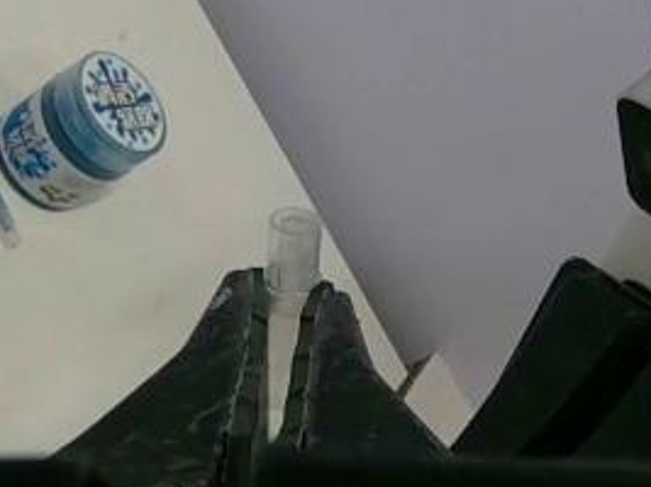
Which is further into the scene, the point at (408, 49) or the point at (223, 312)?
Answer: the point at (408, 49)
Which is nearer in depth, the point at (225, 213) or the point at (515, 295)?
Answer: the point at (225, 213)
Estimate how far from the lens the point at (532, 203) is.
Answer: 76.0 centimeters
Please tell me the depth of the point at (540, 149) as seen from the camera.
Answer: 74.5 centimeters
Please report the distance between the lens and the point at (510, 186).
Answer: 76.3 centimeters
